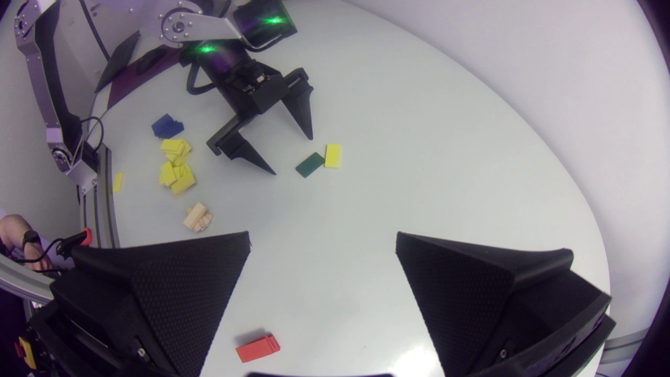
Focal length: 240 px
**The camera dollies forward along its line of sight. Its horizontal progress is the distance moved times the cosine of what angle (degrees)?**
63°

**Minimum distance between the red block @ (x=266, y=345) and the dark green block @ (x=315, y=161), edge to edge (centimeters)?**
22 cm

